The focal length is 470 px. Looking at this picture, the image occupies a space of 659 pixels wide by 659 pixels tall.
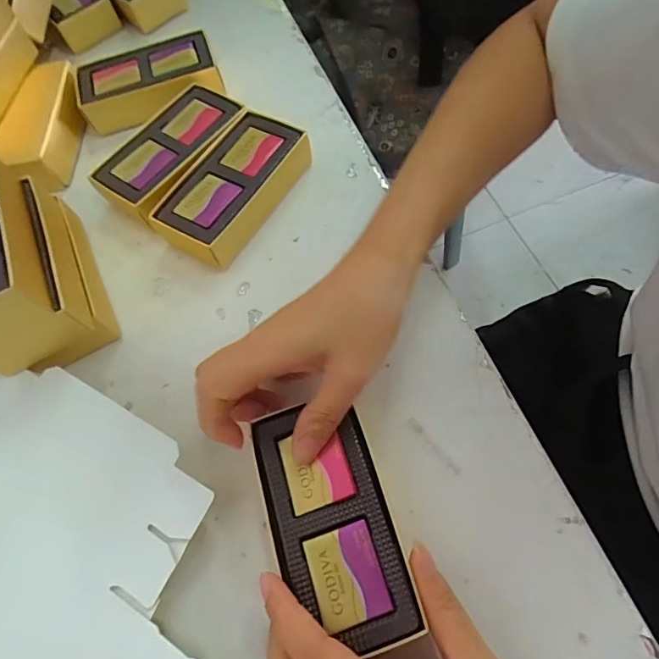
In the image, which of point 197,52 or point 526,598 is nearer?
point 526,598

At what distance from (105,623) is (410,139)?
71.1 cm

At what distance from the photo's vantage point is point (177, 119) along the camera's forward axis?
0.36 m

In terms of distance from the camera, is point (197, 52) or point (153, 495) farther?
point (197, 52)

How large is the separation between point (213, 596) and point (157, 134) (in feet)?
1.02

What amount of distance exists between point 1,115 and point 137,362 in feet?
0.77

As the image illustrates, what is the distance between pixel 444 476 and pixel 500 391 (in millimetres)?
59

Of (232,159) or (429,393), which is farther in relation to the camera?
(232,159)

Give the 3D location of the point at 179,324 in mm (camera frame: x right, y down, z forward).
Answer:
(-99, -4, 319)

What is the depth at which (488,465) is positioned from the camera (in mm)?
257

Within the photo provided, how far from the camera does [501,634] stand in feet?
0.75

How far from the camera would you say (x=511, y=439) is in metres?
0.26

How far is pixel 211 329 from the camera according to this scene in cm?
31.4

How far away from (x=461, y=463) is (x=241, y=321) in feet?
0.53

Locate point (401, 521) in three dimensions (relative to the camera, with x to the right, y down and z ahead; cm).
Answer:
(3.8, 10.0, 25.2)

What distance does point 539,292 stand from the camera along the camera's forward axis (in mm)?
1077

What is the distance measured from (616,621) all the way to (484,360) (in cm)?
13.8

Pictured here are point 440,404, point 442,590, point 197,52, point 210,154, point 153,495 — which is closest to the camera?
point 442,590

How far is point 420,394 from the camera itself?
27.9cm

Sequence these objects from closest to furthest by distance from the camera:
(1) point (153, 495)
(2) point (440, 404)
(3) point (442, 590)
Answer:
(3) point (442, 590) → (1) point (153, 495) → (2) point (440, 404)

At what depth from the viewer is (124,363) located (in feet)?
1.03

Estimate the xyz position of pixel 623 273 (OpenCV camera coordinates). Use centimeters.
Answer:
(67.5, -13.1, 105.4)

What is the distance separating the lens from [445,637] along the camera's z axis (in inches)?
7.97
